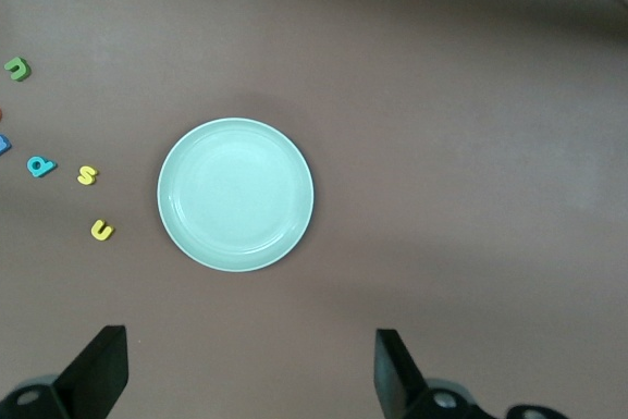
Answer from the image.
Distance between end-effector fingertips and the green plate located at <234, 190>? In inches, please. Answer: 15.7
